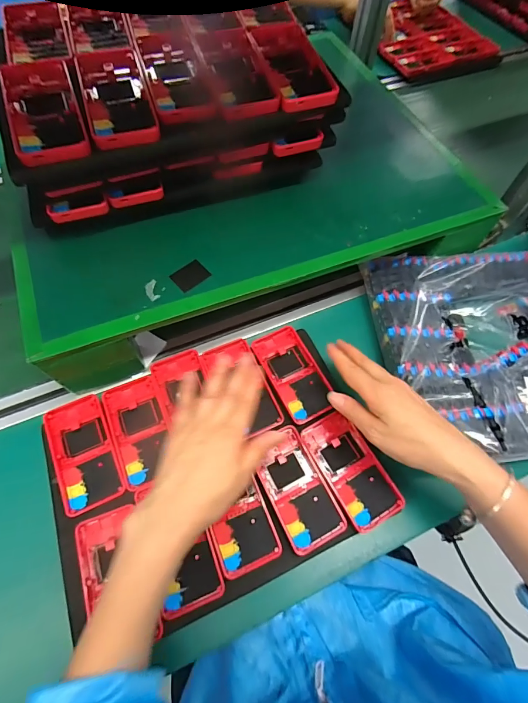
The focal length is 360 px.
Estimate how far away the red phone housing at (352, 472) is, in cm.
40.2
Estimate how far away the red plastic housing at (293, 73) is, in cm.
38.8
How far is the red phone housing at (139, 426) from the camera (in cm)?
41.1
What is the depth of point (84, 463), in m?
0.391
